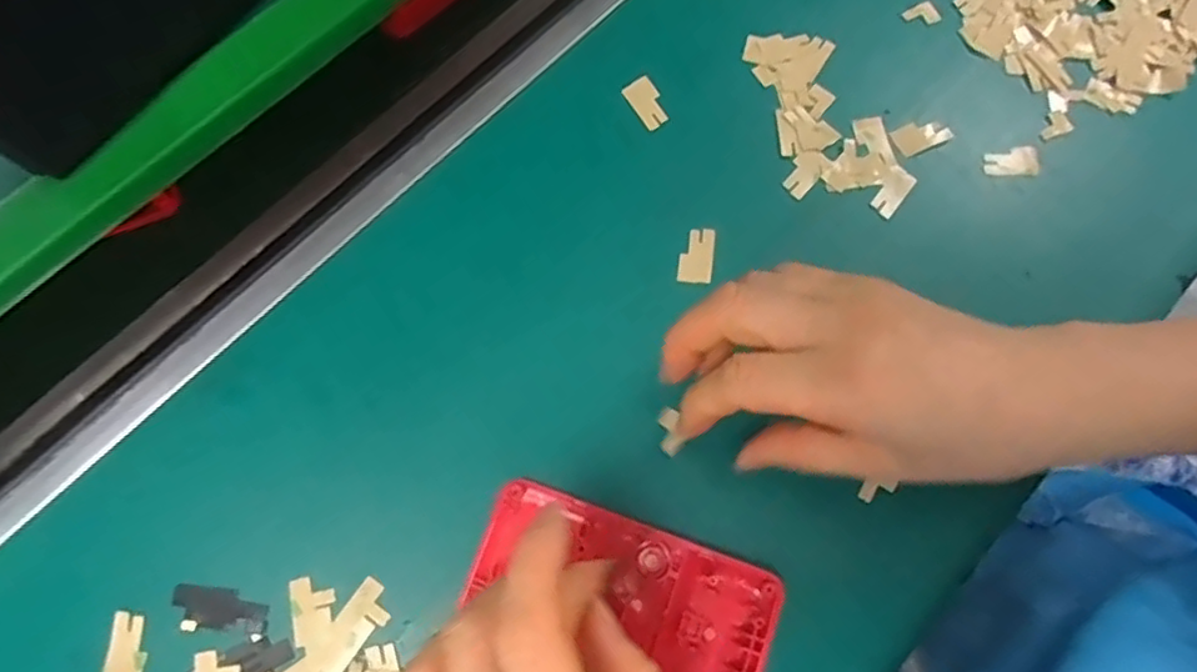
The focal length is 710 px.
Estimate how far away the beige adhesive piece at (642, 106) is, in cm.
36.2
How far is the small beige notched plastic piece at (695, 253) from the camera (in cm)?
34.0
